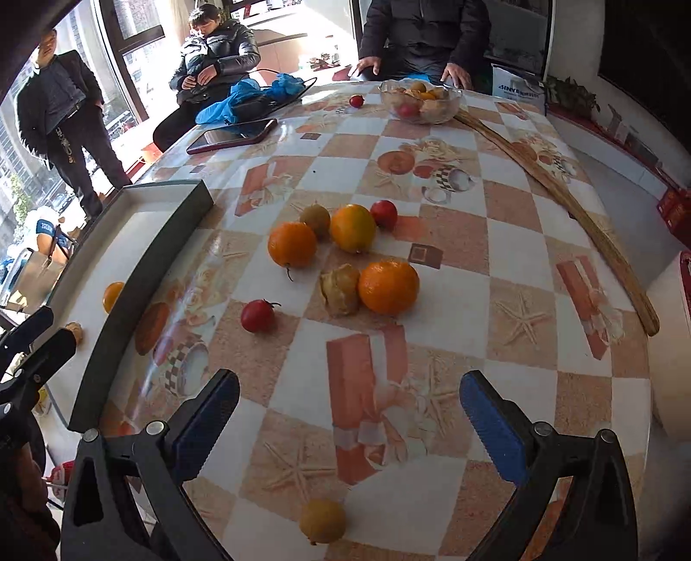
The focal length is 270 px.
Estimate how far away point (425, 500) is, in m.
0.114
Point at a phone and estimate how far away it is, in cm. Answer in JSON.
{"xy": [245, 133], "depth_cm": 34.2}
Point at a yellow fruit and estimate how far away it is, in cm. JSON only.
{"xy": [353, 226], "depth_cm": 18.4}
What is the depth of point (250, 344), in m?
0.174
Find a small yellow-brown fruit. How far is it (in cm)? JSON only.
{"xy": [315, 215], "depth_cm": 20.1}
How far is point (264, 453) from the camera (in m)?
0.136
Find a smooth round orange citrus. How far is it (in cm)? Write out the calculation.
Pixel: (389, 285)
Edges: (358, 287), (419, 287)
Size in the image = 419 - 358 = 61 px
Actual size: about 3.7 cm
Distance from the camera = focal length * actual size / size in the image = 270 * 3.7 / 61 = 16.4 cm
